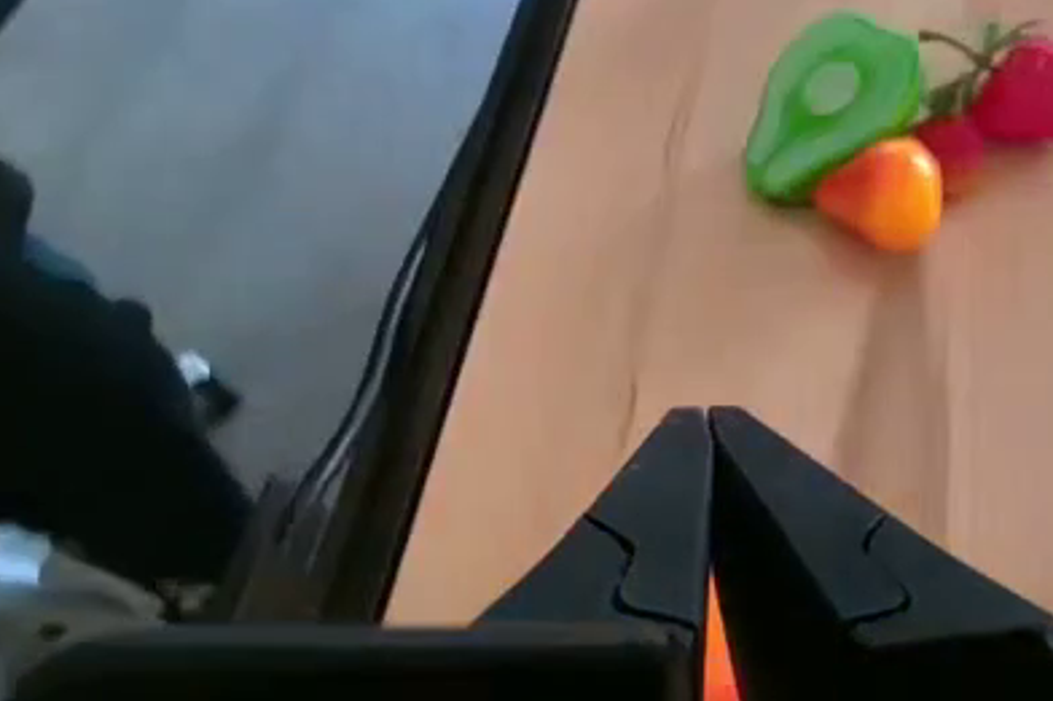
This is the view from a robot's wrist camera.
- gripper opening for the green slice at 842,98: 5.9cm
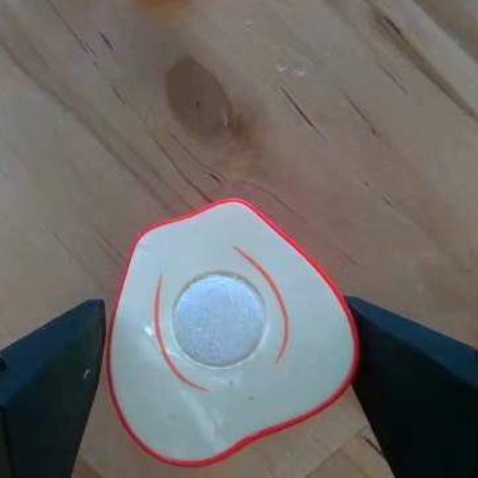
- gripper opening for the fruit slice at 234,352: 5.3cm
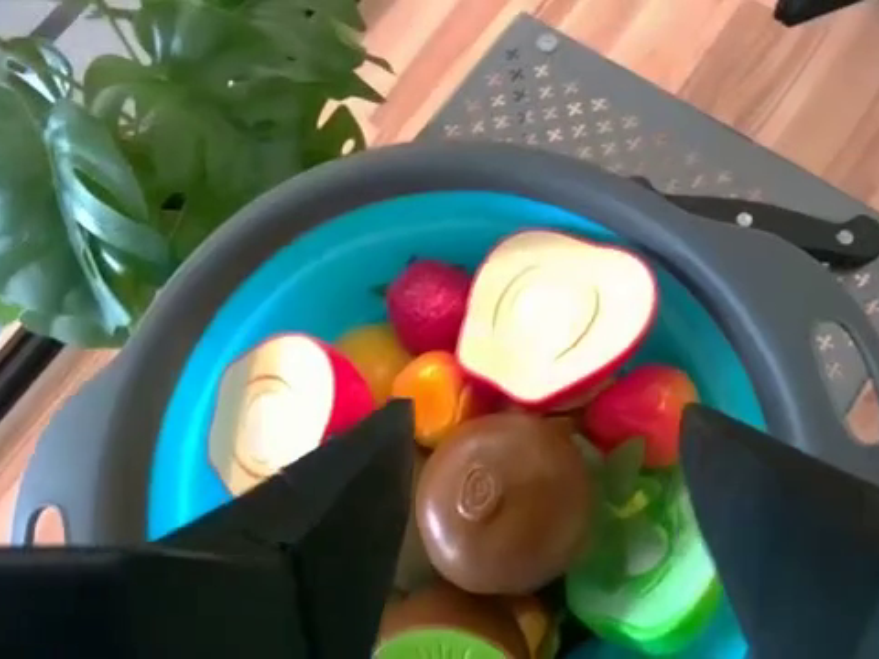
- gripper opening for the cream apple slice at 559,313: 5.2cm
